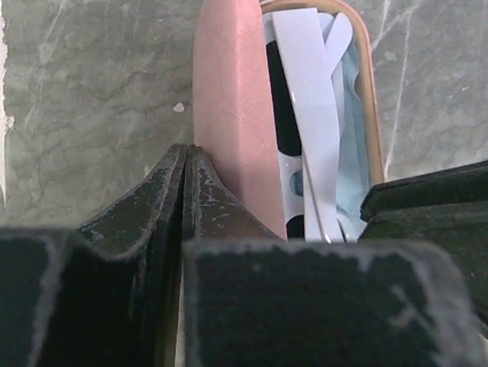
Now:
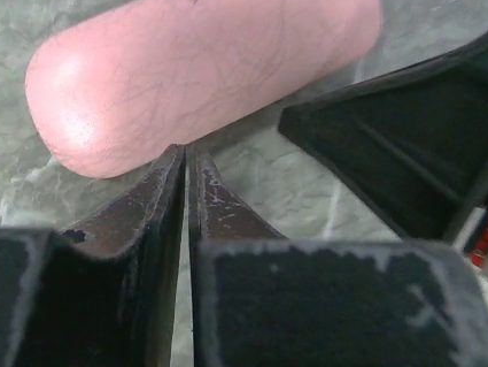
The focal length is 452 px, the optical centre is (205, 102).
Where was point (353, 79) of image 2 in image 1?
[386, 157]
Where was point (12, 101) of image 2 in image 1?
[78, 169]
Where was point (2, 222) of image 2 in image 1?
hidden
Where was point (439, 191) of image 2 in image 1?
moved
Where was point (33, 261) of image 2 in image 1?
on the gripper
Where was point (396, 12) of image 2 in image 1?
[422, 97]
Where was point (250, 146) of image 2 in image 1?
hidden
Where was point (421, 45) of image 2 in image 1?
[438, 130]
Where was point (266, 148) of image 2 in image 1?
hidden
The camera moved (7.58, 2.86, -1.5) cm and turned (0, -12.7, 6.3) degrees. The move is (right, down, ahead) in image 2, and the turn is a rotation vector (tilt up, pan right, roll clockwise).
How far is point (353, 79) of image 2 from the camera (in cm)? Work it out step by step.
Same point in image 1: (386, 157)
Lens distortion: small
With the camera's turn undone = (386, 157) rotated by (0, 12.7, -6.3) degrees = (522, 135)
Parallax in x = 522 - 353 = 169 px
Pixels from centre = 522 - 205 = 317 px
Depth = (focal length * move right - pixels from centre * move ahead) / parallax = (452 * 7.58 - 317 * (-1.5)) / 169 = (3426.16 - (-475.5)) / 169 = 3901.66 / 169 = 23.1 cm
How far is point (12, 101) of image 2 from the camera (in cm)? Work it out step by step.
Same point in image 1: (78, 169)
Lens distortion: small
With the camera's turn undone = (78, 169) rotated by (0, 12.7, -6.3) degrees = (189, 174)
Parallax in x = 189 - 12 = 177 px
Pixels from centre = 189 - 205 = -16 px
Depth = (focal length * move right - pixels from centre * move ahead) / parallax = (452 * 7.58 - (-16) * (-1.5)) / 177 = (3426.16 - 24) / 177 = 3402.16 / 177 = 19.2 cm
